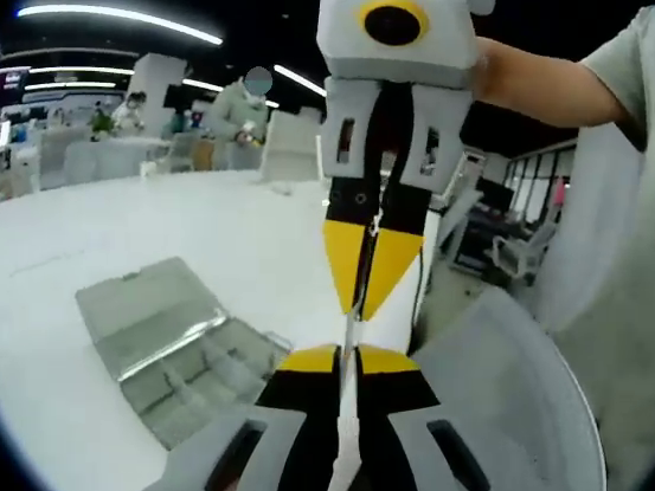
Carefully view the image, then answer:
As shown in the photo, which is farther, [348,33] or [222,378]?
[222,378]

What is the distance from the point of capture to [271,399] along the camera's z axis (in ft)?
0.215

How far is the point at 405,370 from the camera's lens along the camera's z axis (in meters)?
0.081

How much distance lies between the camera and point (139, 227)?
478 mm

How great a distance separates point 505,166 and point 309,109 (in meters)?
4.718

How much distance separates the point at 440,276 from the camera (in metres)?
2.463

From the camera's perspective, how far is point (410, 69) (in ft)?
0.307

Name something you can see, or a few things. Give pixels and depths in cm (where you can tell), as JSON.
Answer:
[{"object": "standing person", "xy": [243, 104], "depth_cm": 127.9}, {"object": "thin pale divider", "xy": [341, 435]}, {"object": "clear compartment box", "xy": [172, 347]}, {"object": "bare forearm", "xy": [545, 86]}, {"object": "white table", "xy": [95, 228]}]

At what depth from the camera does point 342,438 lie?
0.198 m

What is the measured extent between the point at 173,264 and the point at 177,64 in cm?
500.6

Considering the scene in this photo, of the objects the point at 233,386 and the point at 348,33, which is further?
the point at 233,386

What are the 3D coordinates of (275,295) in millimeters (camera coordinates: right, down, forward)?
(-87, 82, 406)

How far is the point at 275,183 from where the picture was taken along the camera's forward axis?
1184 millimetres

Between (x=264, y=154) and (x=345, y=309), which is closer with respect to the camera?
(x=345, y=309)

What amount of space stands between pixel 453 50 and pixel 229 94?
1526 mm

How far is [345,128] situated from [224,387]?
26.4cm

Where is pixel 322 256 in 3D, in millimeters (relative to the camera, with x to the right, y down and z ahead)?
(-11, 25, 592)

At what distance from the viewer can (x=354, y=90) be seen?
11.8 centimetres
